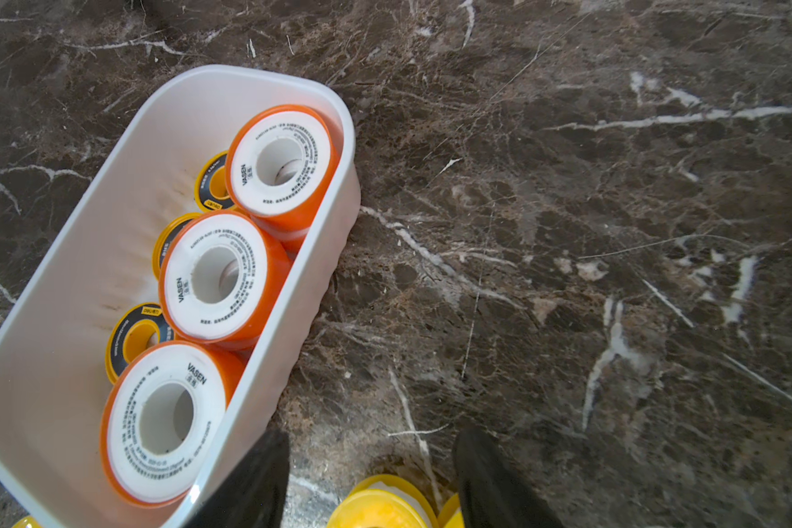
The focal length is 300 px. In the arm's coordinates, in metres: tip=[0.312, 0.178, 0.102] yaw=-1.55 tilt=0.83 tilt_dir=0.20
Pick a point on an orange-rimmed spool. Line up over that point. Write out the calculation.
Orange-rimmed spool: pixel (169, 398)
Where the gripper would land: (402, 416)
Error right in the picture ≈ -0.120 m
Error up in the picture ≈ 0.008 m
Picture right, in the arm's axes = (cos(yaw), sin(yaw)) = (cos(-1.55), sin(-1.55)) = (0.021, -1.000)
Picture up, in the arm's axes = (-sin(yaw), cos(yaw)) = (1.000, 0.021)
Move = error right × picture right + error up × picture up = -0.120 × (0.021, -1.000) + 0.008 × (1.000, 0.021) = (0.005, 0.120) m
New position = tip + move = (0.312, 0.178) + (0.005, 0.120) = (0.317, 0.298) m
Length of the move = √(0.005² + 0.120²) = 0.120 m
Lined up to begin with (within 0.02 m)? 0.120 ≥ 0.02, so no
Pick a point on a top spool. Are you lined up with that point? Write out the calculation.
Top spool: pixel (283, 157)
Where the gripper would land: (402, 416)
Error right in the picture ≈ -0.068 m
Error up in the picture ≈ 0.144 m
Picture right, in the arm's axes = (cos(yaw), sin(yaw)) = (cos(-1.55), sin(-1.55)) = (0.021, -1.000)
Picture up, in the arm's axes = (-sin(yaw), cos(yaw)) = (1.000, 0.021)
Move = error right × picture right + error up × picture up = -0.068 × (0.021, -1.000) + 0.144 × (1.000, 0.021) = (0.143, 0.071) m
New position = tip + move = (0.312, 0.178) + (0.143, 0.071) = (0.455, 0.249) m
Length of the move = √(0.143² + 0.071²) = 0.160 m
Lined up (within 0.02 m)? 0.160 ≥ 0.02, so no
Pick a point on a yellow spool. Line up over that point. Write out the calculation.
Yellow spool: pixel (370, 509)
Where the gripper would land: (402, 416)
Error right in the picture ≈ -0.014 m
Error up in the picture ≈ -0.038 m
Picture right, in the arm's axes = (cos(yaw), sin(yaw)) = (cos(-1.55), sin(-1.55)) = (0.021, -1.000)
Picture up, in the arm's axes = (-sin(yaw), cos(yaw)) = (1.000, 0.021)
Move = error right × picture right + error up × picture up = -0.014 × (0.021, -1.000) + (-0.038) × (1.000, 0.021) = (-0.038, 0.013) m
New position = tip + move = (0.312, 0.178) + (-0.038, 0.013) = (0.274, 0.191) m
Length of the move = √((-0.038)² + 0.013²) = 0.040 m
Lined up to begin with (within 0.02 m)? 0.040 ≥ 0.02, so no
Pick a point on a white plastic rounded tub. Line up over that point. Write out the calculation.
White plastic rounded tub: pixel (42, 390)
Where the gripper would land: (402, 416)
Error right in the picture ≈ -0.215 m
Error up in the picture ≈ 0.011 m
Picture right, in the arm's axes = (cos(yaw), sin(yaw)) = (cos(-1.55), sin(-1.55)) = (0.021, -1.000)
Picture up, in the arm's axes = (-sin(yaw), cos(yaw)) = (1.000, 0.021)
Move = error right × picture right + error up × picture up = -0.215 × (0.021, -1.000) + 0.011 × (1.000, 0.021) = (0.006, 0.215) m
New position = tip + move = (0.312, 0.178) + (0.006, 0.215) = (0.318, 0.393) m
Length of the move = √(0.006² + 0.215²) = 0.215 m
Lined up to begin with (within 0.02 m)? 0.215 ≥ 0.02, so no
